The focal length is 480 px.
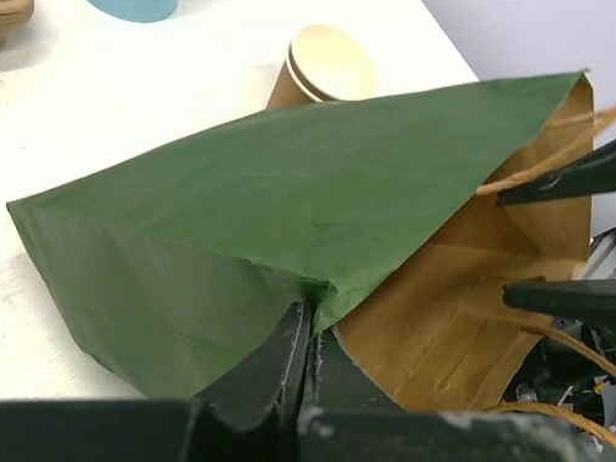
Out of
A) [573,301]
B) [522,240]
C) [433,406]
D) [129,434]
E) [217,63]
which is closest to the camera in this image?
[129,434]

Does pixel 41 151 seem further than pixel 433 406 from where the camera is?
Yes

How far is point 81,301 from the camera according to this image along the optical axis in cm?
26.9

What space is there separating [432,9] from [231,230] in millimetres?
772

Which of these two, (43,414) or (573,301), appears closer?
(43,414)

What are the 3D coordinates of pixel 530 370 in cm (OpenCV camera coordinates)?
(24.4, 15.2, 50.8)

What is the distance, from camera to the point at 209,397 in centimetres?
7.8

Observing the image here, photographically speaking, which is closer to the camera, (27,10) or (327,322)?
(327,322)

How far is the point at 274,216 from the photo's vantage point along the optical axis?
0.171m

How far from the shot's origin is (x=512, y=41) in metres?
0.736

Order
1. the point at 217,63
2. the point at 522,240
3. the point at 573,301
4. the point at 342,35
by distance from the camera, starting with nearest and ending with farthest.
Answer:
the point at 573,301, the point at 522,240, the point at 342,35, the point at 217,63

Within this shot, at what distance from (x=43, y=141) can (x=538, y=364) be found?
52.5cm

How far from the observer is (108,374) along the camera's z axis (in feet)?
1.113

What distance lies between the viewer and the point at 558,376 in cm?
50.6

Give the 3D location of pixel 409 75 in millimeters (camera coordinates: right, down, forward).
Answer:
(138, -210, 663)

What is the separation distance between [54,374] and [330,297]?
0.278 metres

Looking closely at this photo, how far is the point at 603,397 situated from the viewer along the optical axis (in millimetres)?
565

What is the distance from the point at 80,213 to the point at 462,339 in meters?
0.207

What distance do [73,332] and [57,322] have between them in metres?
0.042

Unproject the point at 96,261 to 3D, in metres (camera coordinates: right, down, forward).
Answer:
(-0.100, 0.015, 0.232)

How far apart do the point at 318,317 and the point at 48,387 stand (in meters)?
0.274

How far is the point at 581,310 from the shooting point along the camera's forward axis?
17.5 centimetres

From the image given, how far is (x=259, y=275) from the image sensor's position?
148mm
